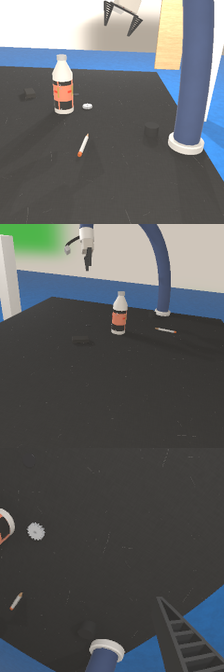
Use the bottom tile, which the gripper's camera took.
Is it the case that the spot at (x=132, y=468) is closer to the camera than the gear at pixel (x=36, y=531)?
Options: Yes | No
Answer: Yes
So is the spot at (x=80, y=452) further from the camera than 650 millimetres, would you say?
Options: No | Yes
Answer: No
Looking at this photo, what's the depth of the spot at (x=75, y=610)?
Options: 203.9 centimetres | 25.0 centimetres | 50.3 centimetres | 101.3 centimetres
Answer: 50.3 centimetres
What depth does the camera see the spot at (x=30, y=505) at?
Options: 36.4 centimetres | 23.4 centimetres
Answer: 36.4 centimetres
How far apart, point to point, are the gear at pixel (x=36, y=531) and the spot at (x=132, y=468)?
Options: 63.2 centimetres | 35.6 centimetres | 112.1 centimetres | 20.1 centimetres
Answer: 20.1 centimetres
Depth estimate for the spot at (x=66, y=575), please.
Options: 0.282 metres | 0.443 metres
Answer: 0.443 metres
